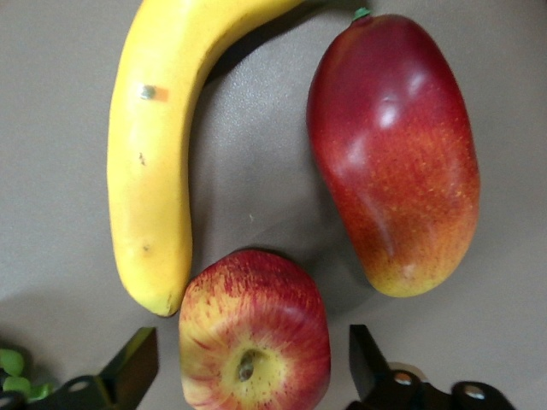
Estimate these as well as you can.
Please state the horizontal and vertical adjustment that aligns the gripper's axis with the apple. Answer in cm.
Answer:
right by 0.3 and up by 1.7
